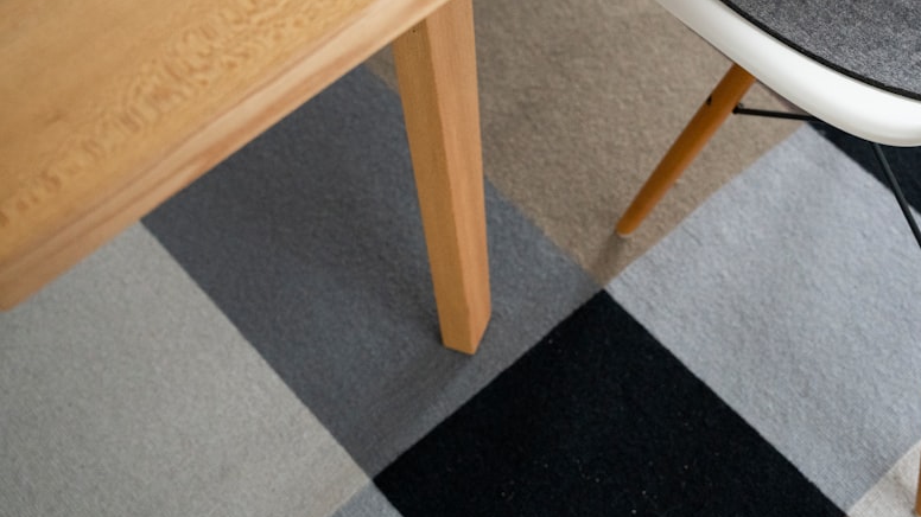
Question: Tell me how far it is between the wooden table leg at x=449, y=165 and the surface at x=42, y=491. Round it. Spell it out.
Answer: fifty-three centimetres

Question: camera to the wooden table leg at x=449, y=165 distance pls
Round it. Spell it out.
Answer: one hundred thirty-nine centimetres

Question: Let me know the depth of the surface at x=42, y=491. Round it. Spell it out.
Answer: one hundred fifty-seven centimetres

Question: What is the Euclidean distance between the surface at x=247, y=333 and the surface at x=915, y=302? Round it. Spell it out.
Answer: sixty-five centimetres

